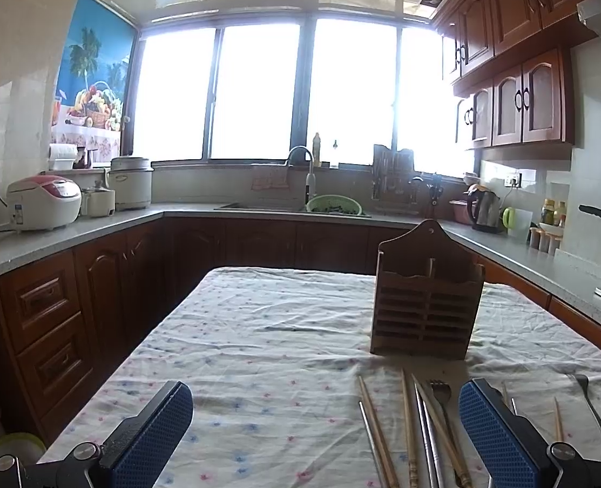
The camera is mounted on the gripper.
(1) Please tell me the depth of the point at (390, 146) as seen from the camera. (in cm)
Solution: approx. 224.3 cm
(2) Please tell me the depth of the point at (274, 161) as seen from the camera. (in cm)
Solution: approx. 226.3 cm
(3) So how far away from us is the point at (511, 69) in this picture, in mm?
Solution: approx. 1237 mm
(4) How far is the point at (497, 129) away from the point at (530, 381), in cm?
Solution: approx. 153.0 cm
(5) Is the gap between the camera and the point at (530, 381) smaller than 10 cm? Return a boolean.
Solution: false
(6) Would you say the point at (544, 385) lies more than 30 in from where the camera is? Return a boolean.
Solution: false
